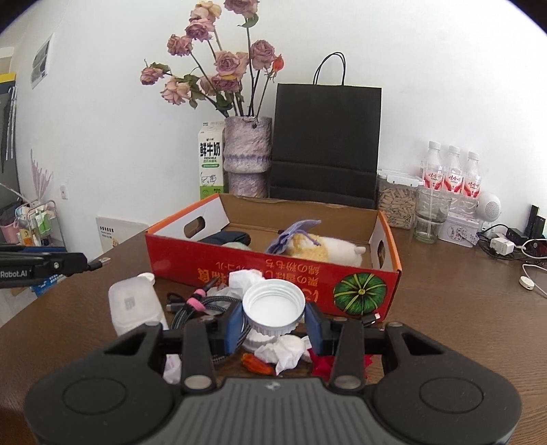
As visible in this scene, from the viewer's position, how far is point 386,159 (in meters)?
0.605

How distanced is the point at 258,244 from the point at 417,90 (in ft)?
1.888

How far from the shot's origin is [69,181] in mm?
1073

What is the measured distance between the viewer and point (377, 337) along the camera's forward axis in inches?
3.47

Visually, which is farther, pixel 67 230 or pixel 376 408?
pixel 67 230

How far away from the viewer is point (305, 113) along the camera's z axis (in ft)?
1.754

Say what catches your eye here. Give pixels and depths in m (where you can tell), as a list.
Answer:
- braided cable (202, 305)
- white screw cap (274, 306): 0.144 m
- red cardboard box (274, 267): 0.278 m
- white swab box (135, 308): 0.168 m

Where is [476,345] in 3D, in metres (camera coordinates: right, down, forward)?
(0.247, 0.120, 0.218)

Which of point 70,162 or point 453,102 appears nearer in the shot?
point 453,102

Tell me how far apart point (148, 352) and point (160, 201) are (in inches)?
37.49

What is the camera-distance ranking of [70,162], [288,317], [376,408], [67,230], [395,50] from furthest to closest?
[67,230] → [70,162] → [395,50] → [288,317] → [376,408]

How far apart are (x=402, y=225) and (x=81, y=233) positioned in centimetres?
159.6

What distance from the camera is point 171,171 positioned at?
32.94 inches

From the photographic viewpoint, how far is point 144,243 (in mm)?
458

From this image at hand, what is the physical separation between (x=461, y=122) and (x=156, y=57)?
1.019m

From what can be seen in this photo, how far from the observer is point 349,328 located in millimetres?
88

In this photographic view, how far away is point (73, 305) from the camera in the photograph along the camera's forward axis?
272 millimetres

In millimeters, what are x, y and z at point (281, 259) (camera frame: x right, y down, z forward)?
(8, 13, 272)
